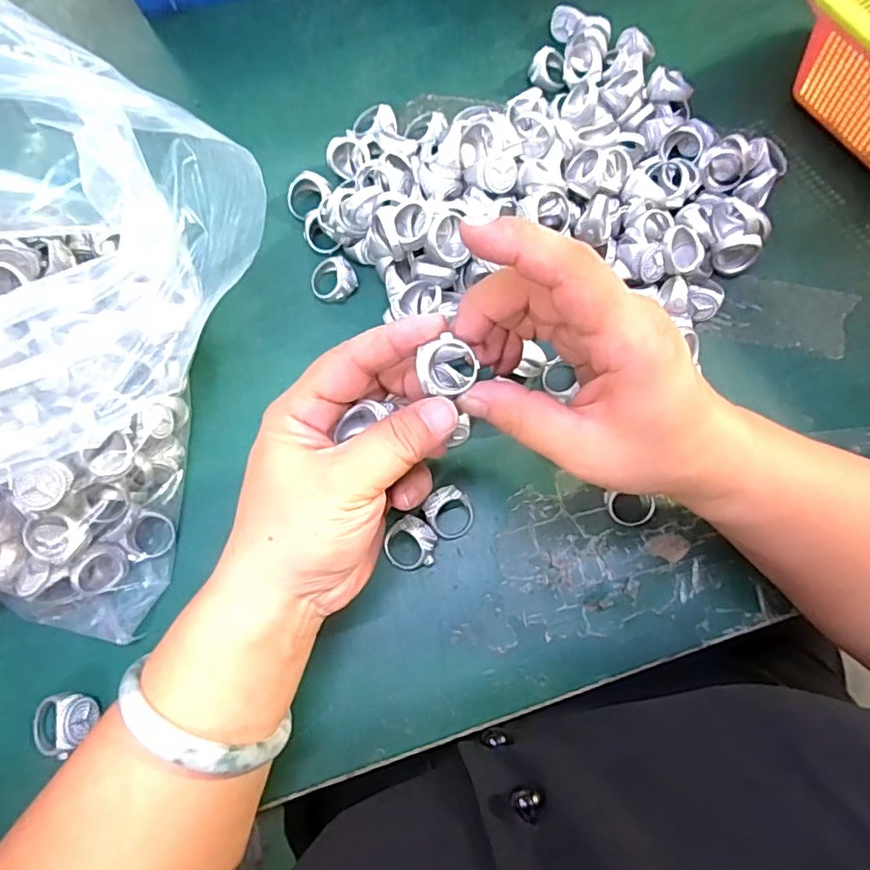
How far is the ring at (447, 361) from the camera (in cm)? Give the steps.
Edges: (447, 332), (447, 398)
Real size ≈ 2.6 cm
Size in pixels = 398 - 332 = 66 px
Focal length ≈ 570 px
Depth = focal length * real size / size in pixels = 570 * 2.6 / 66 = 22.5 cm
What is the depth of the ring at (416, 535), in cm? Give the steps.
Edges: (409, 514), (409, 571)
Real size ≈ 2.9 cm
Size in pixels = 571 - 514 = 57 px
Depth = focal length * real size / size in pixels = 570 * 2.9 / 57 = 29.0 cm
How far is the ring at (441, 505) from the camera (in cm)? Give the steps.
Edges: (434, 490), (464, 535)
Real size ≈ 2.7 cm
Size in pixels = sqrt((464 - 434)^2 + (535 - 490)^2) = 54 px
Depth = focal length * real size / size in pixels = 570 * 2.7 / 54 = 28.5 cm
